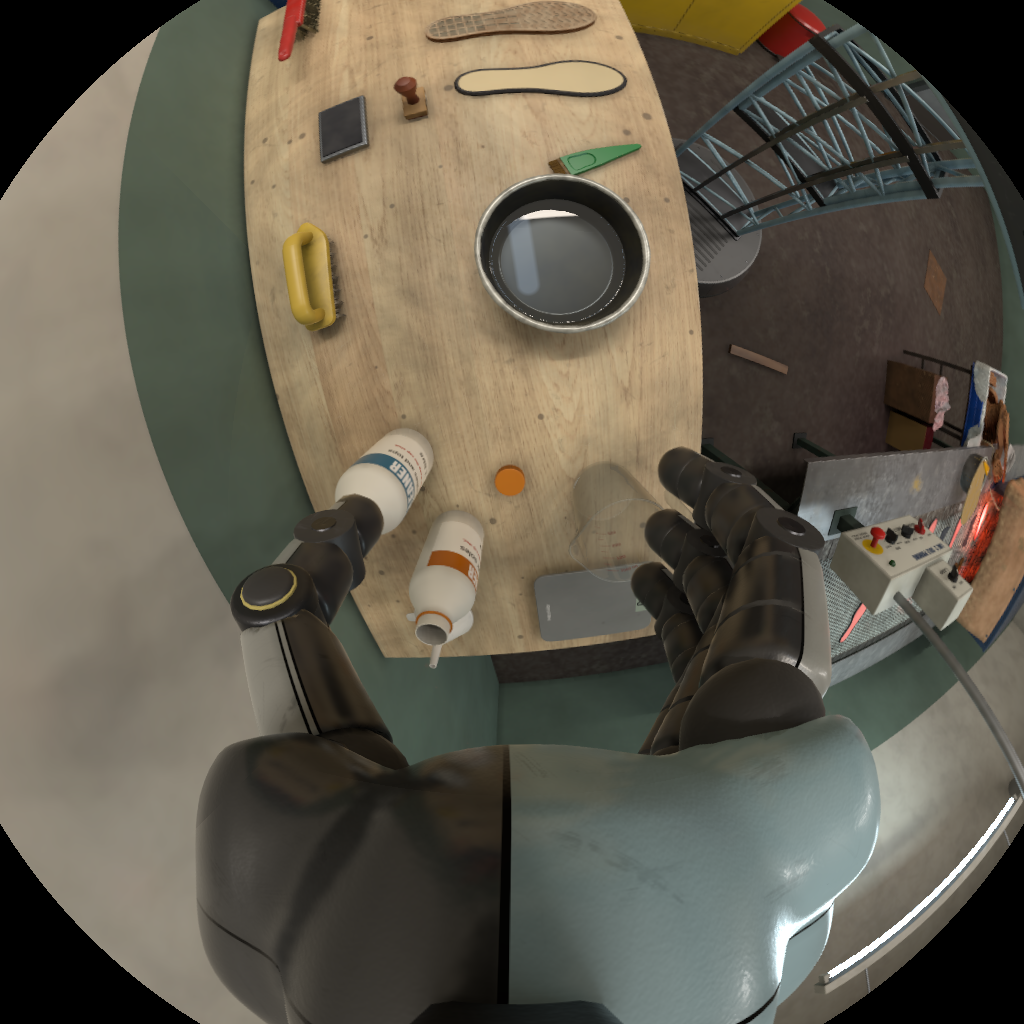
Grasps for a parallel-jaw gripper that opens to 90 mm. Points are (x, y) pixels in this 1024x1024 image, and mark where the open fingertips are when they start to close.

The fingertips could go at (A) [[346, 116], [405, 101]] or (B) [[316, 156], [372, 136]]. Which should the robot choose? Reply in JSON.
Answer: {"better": "B", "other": "finger_hits_object"}

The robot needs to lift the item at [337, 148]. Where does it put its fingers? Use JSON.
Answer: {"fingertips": [[317, 130], [371, 114]]}

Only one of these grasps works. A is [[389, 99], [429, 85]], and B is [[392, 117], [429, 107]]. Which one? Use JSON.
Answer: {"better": "A", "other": "misses"}

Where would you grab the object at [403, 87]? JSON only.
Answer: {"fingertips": [[391, 97], [428, 88]]}

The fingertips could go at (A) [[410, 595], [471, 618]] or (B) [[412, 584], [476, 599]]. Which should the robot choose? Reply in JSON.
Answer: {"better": "A", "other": "misses"}

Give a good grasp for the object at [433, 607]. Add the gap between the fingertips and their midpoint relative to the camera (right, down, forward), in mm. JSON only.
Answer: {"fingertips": [[408, 603], [466, 618]], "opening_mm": 70, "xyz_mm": [-87, 116, 405]}

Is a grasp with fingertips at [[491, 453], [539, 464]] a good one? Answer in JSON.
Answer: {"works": false, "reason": "misses"}

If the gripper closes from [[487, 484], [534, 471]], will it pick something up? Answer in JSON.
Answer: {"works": true}

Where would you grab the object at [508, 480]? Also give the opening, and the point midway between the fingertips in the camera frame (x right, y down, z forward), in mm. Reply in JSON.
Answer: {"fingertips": [[488, 477], [532, 478]], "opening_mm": 65, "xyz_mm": [-2, -50, 529]}

